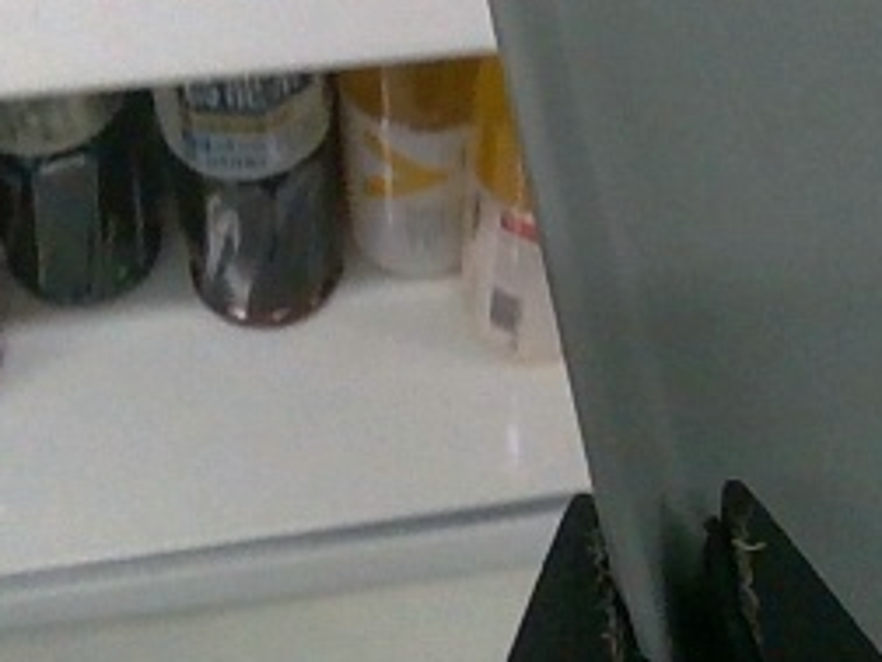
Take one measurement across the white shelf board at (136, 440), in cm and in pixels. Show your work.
Actual size ≈ 12.6 cm
Edge pixels: (121, 301), (156, 607)
Apparent size = √((156 − 121)² + (607 − 301)²) = 308 px
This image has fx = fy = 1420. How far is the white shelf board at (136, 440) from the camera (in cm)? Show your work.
Depth = focal length × actual size / apparent size = 1420 × 12.6 / 308 = 58.1 cm
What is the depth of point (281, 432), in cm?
57.7
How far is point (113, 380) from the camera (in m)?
0.574
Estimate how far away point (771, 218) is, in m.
0.119
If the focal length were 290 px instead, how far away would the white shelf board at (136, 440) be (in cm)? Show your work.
Depth = focal length × actual size / apparent size = 290 × 12.6 / 308 = 11.9 cm
